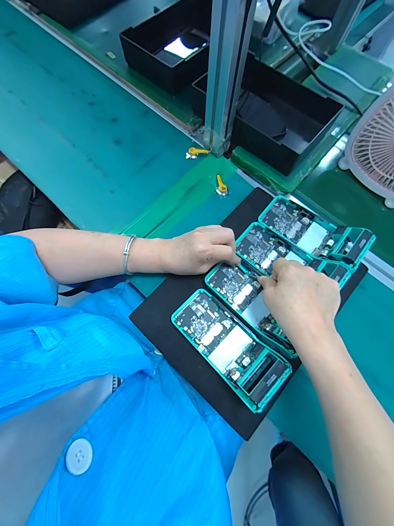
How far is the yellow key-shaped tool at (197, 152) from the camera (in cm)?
47.9
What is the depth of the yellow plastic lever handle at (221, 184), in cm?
46.1
